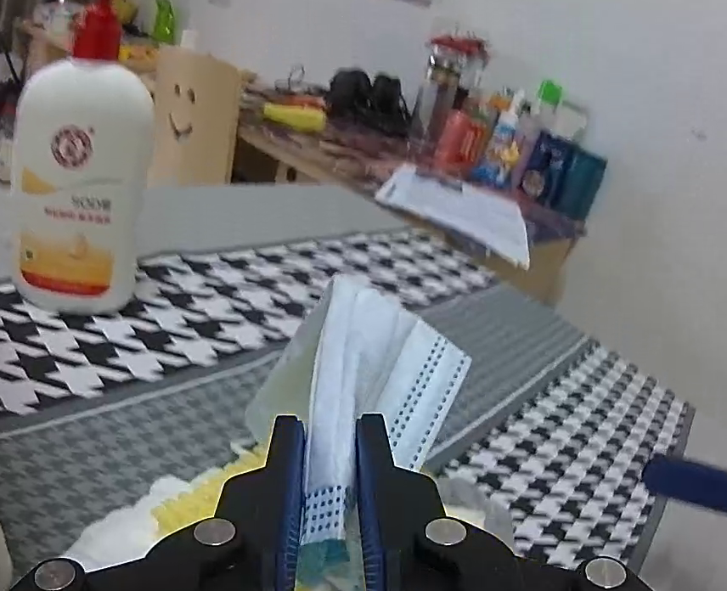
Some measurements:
Prompt: Find which of the lotion pump bottle at [81, 189] and the white cloth at [111, 542] lies farther from the camera.
Response: lotion pump bottle

Prompt: How far is point [611, 104] from where the picture was taken? I need it in centimeters. Digits only.
Response: 98.6

Prompt: What distance is point [639, 325] from the camera at? I need it in centimeters. Digits only.
Response: 102.1

Prompt: How far from the camera would you say point [285, 295] is? I need it in centimeters. Digits only.
Response: 37.7

Prompt: Tell me whether point [724, 363] is closer to the camera than point [265, 36]. Return a boolean.
Response: True

